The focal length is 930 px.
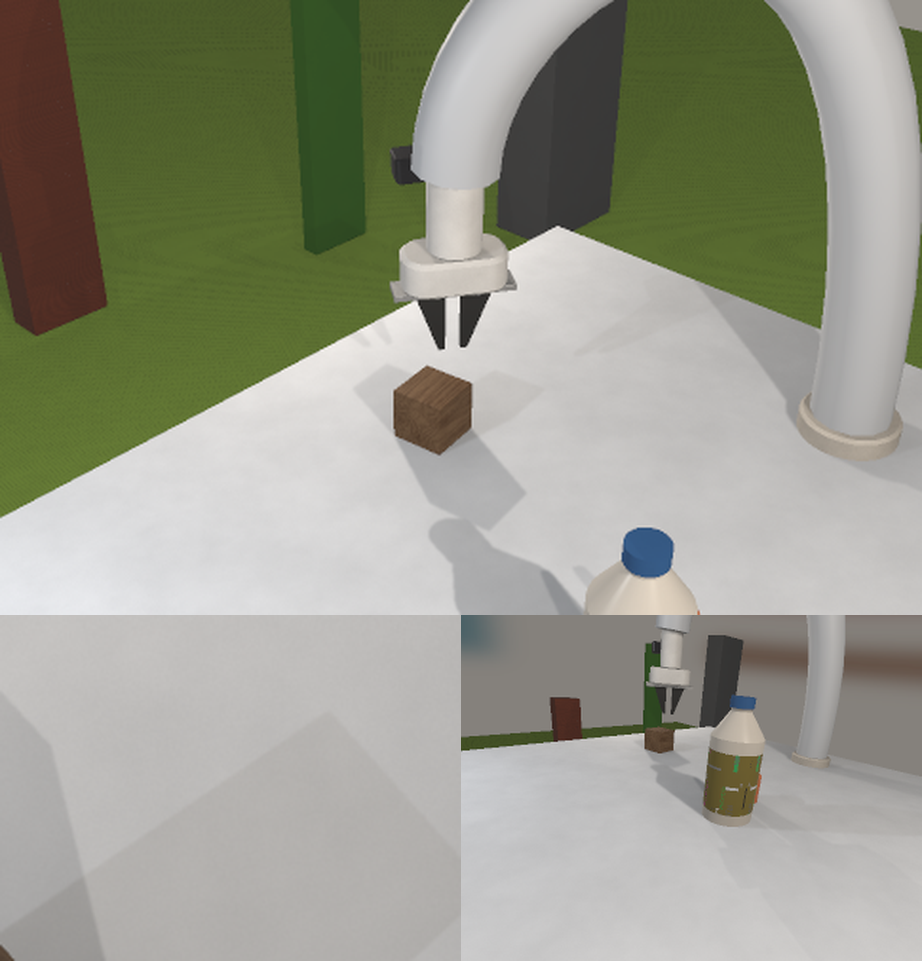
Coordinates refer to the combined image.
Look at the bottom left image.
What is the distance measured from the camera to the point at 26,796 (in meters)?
0.211

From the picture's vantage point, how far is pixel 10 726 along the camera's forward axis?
0.210 m

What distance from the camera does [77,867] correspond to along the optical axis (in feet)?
0.701

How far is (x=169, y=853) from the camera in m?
0.219
